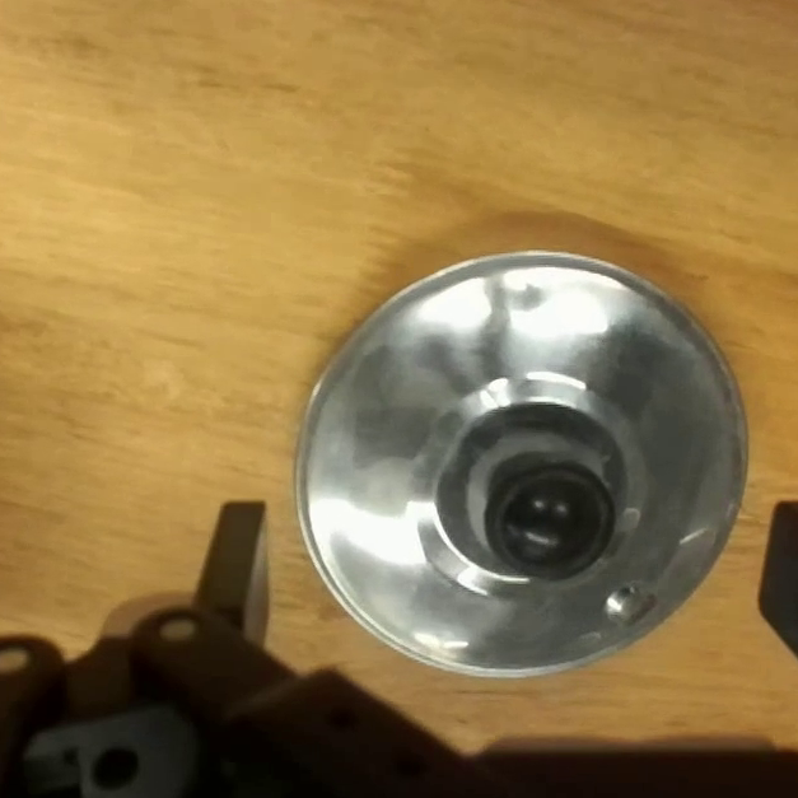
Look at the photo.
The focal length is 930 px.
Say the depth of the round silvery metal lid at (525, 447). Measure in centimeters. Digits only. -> 19.0
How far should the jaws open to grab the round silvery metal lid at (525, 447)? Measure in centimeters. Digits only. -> 9.6
